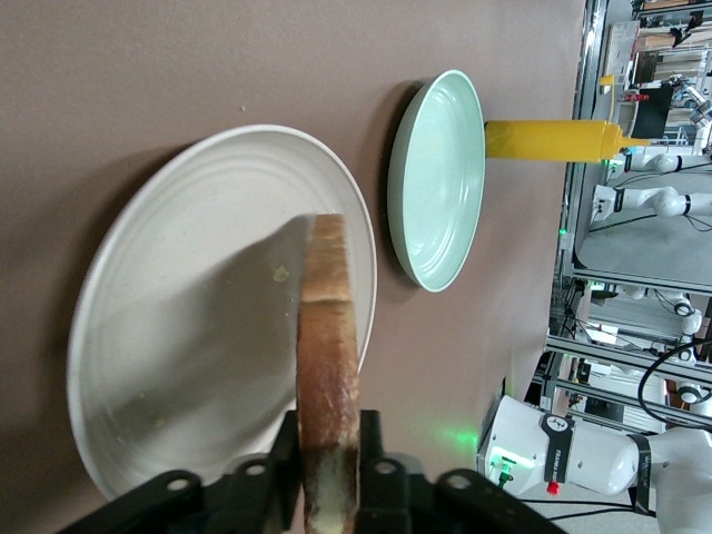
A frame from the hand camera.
In this picture, how far from the camera is the point at [26, 193]? Tell me briefly. Answer: Depth: 5.9 in.
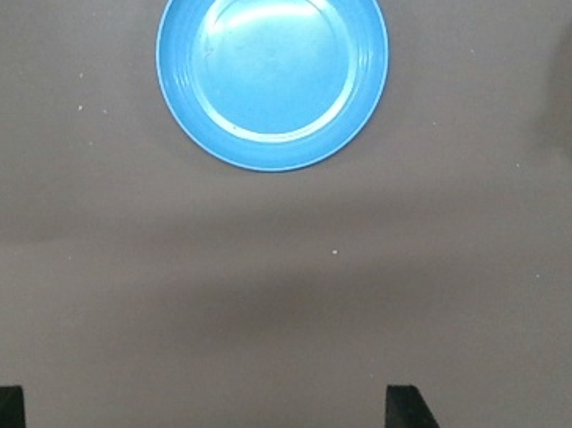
In this picture, how far from the camera is the point at [256, 398]? Tell me briefly. Answer: Depth: 24.3 in.
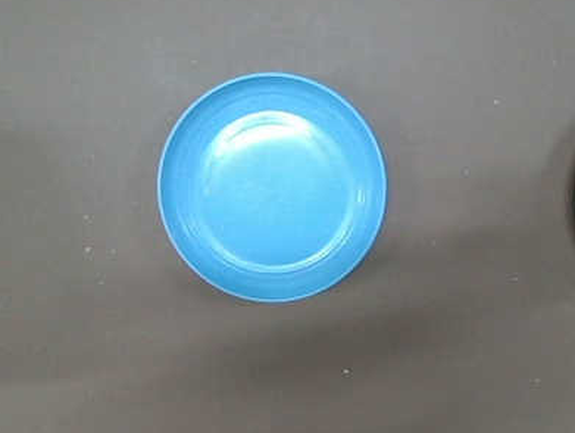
In this picture, how far from the camera is the point at [40, 3]? Tell me briefly. Answer: Depth: 19.9 in.
